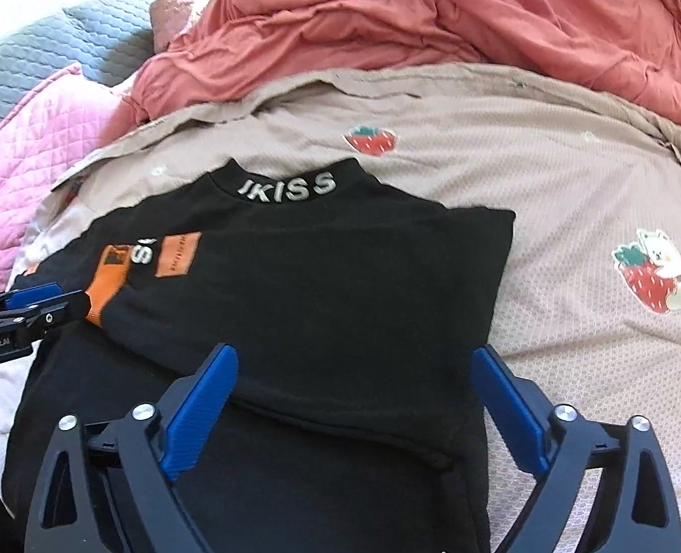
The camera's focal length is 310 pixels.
Input: What's the distance from my viewpoint to the beige strawberry-print sheet at pixel <607, 195> in centimeters?
Output: 19.8
Input: How far away from the viewer does the point at <535, 237> sit in centimeters?
Output: 19.5
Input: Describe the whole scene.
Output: A black high-necked top with white lettering and orange patches lies partly folded on a beige sheet printed with strawberries. Rumpled coral fabric is bunched behind it, with pink quilted fabric at the left. Black gripper fingers with blue pads reach in from the bottom, and part of another similar gripper shows at the left edge.
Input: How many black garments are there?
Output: There is one black garment.
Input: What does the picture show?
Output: A gripper with blue pads is held over a partly folded black top lying on a bed.
Input: How far is the point at <252, 384> from where the picture was taken in centimeters?
Output: 16.5
Input: Which one is deeper in the image, the black sweater at pixel <317, 296> or the point at <162, 414>?
Output: black sweater at pixel <317, 296>
